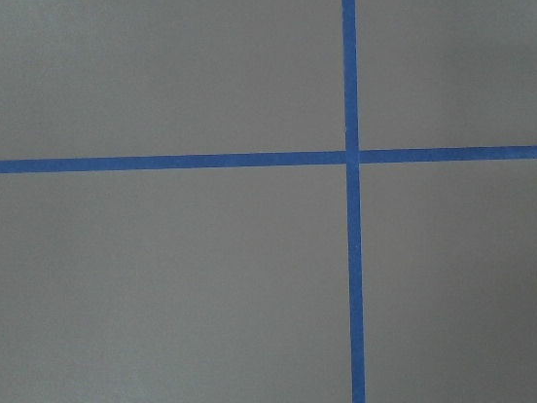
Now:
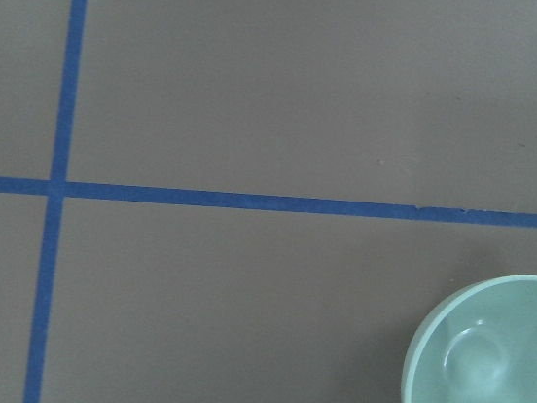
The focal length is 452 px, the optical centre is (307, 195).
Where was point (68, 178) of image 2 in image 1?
[361, 147]
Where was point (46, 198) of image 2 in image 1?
[345, 166]
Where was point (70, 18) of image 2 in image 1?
[345, 10]
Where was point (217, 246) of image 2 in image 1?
[489, 193]
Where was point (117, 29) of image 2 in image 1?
[385, 15]
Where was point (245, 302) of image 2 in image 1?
[517, 237]
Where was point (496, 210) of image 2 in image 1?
out of view
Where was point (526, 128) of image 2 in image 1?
out of view
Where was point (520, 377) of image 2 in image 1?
out of view
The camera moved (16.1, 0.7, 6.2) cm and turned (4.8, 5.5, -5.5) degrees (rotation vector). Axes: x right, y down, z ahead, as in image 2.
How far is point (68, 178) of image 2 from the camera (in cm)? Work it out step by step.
Match in image 1: (361, 147)
Lens distortion: small
Corrected for the turn = (361, 147) rotated by (-4.8, -5.5, 5.5) degrees = (320, 188)
Disparity in x = 320 - 68 = 252 px
Pixels from centre = 320 - 307 = 13 px
Depth = (focal length * move right - pixels from centre * move ahead) / disparity = (452 * 16.1 - 13 * 6.2) / 252 = (7277.2 - 80.6) / 252 = 7196.6 / 252 = 28.6 cm
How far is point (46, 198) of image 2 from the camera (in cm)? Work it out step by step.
Match in image 1: (345, 166)
Lens distortion: small
Corrected for the turn = (345, 166) rotated by (-4.8, -5.5, 5.5) degrees = (302, 206)
Disparity in x = 302 - 46 = 256 px
Pixels from centre = 302 - 307 = -5 px
Depth = (focal length * move right - pixels from centre * move ahead) / disparity = (452 * 16.1 - (-5) * 6.2) / 256 = (7277.2 - (-31)) / 256 = 7308.2 / 256 = 28.5 cm
